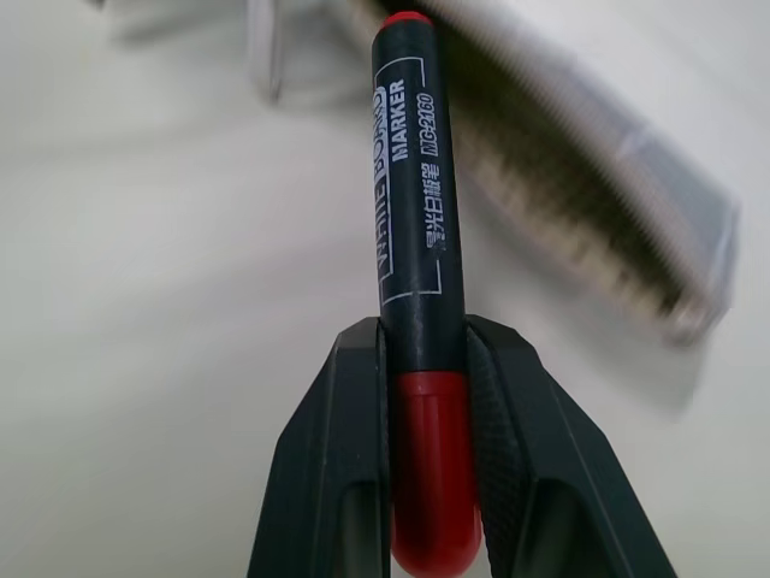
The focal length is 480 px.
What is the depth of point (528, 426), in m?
0.063
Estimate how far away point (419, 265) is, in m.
0.092
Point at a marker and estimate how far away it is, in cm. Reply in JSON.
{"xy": [437, 520], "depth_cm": 7.6}
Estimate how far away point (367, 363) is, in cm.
7.4
